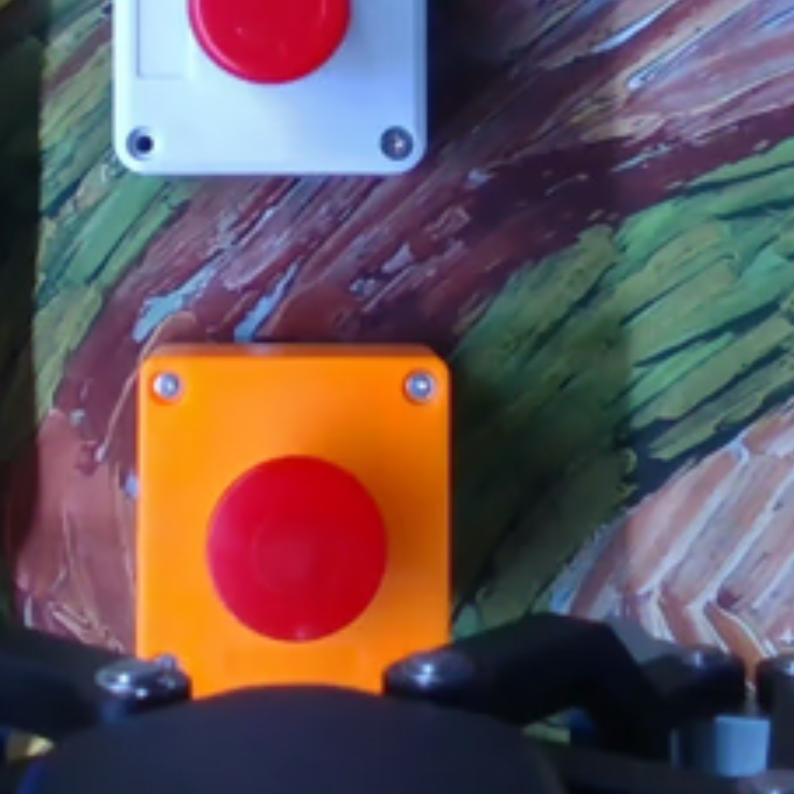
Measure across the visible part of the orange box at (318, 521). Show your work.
Actual span ≈ 7.2 cm
Endpoints: (138, 521), (449, 521)
Span in pixels = 449 − 138 = 311 px
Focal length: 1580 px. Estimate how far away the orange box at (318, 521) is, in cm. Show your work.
Distance from the camera = focal length × actual span / span in pixels = 1580 × 7.2 / 311 = 36.6 cm
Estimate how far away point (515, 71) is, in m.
0.43
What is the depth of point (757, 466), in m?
0.43
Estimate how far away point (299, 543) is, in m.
0.34
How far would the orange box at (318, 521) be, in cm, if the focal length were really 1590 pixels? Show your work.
Distance from the camera = focal length × actual span / span in pixels = 1590 × 7.2 / 311 = 36.8 cm
